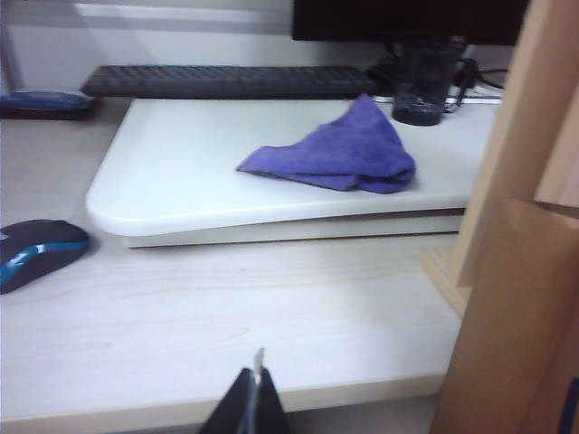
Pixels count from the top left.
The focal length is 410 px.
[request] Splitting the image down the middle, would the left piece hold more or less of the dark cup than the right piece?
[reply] Less.
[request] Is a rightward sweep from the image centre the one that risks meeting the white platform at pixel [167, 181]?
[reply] No.
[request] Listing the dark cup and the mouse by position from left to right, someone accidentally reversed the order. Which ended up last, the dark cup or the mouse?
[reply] The mouse.
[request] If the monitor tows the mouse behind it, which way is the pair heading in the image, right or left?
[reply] Right.
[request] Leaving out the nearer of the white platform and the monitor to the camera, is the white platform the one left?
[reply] No.
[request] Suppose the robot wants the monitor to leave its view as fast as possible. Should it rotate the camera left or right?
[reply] Left.
